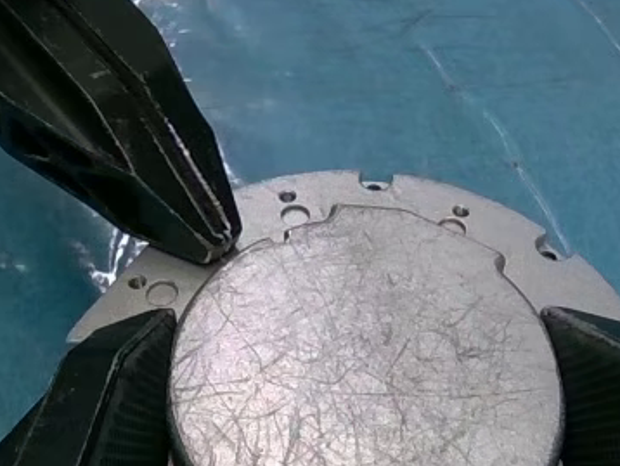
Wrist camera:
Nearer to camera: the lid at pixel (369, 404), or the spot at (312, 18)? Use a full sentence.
Of the lid at pixel (369, 404) and the spot at (312, 18), the one in front from the camera's view is the lid at pixel (369, 404).
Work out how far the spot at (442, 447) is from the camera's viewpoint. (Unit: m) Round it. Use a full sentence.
The range from the camera to the spot at (442, 447) is 0.08 m.
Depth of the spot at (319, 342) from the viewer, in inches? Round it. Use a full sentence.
From the lens, the spot at (319, 342) is about 4 in away.
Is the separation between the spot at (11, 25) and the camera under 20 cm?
yes
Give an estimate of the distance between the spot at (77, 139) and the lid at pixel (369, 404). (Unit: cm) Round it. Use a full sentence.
The lid at pixel (369, 404) lies at a distance from the spot at (77, 139) of about 6 cm.
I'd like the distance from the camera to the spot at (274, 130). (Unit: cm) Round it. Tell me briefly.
The spot at (274, 130) sits 19 cm from the camera.
